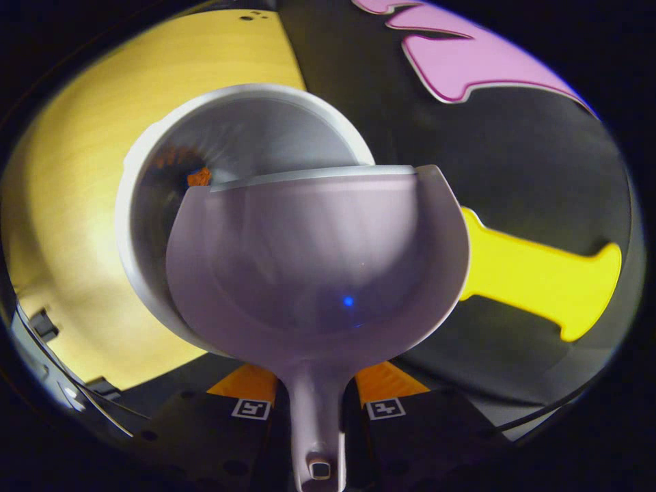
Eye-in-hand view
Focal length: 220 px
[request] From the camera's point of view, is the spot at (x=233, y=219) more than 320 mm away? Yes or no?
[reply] no
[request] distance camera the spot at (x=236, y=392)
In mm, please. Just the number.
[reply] 73
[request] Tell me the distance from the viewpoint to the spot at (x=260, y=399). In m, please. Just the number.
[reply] 0.070
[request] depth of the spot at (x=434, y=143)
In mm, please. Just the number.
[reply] 282
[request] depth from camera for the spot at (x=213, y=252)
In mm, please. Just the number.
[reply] 148
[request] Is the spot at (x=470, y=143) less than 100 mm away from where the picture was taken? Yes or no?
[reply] no
